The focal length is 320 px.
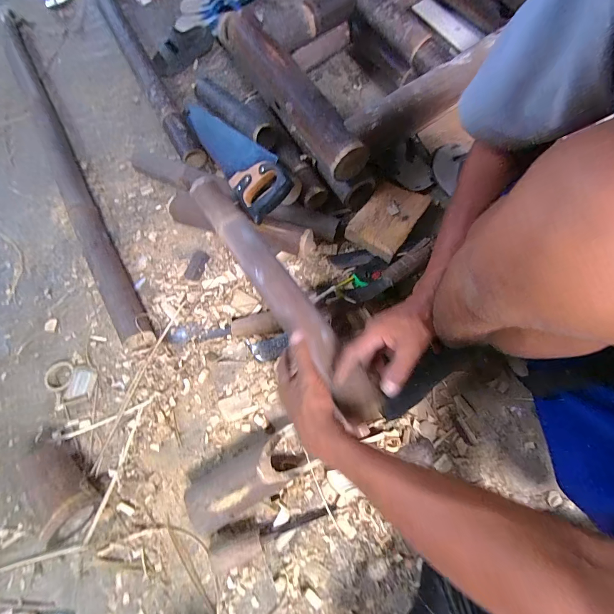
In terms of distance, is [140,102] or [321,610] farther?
[140,102]

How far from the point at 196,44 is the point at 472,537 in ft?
3.893

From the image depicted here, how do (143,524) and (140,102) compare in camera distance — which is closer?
(143,524)

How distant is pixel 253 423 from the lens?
1.904ft

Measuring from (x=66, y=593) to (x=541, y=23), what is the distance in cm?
90.3

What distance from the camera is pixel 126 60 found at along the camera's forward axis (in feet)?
2.771

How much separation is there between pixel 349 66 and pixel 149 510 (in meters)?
1.087

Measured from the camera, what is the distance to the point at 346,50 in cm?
82.5

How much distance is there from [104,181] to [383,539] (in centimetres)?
95.4

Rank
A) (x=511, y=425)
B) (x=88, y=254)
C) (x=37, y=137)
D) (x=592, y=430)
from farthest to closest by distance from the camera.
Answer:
(x=37, y=137) → (x=88, y=254) → (x=511, y=425) → (x=592, y=430)

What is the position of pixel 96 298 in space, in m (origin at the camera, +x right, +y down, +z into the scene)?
(-0.453, -0.018, 0.679)

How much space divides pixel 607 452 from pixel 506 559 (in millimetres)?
246

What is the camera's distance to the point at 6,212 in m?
0.739

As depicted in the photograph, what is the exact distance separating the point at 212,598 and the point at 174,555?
3.47 inches

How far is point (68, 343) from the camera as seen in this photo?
0.647 m

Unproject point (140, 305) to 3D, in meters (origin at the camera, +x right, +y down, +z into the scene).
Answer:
(-0.335, -0.003, 0.634)

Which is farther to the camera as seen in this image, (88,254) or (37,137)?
(37,137)

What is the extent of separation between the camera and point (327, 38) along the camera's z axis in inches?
30.80

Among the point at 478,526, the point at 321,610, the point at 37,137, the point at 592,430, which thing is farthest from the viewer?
the point at 37,137

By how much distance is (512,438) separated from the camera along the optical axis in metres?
0.556

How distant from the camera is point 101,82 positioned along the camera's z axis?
2.797ft

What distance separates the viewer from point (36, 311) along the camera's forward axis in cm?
67.0

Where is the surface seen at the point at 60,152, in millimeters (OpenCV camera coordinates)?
(-596, -374, 756)
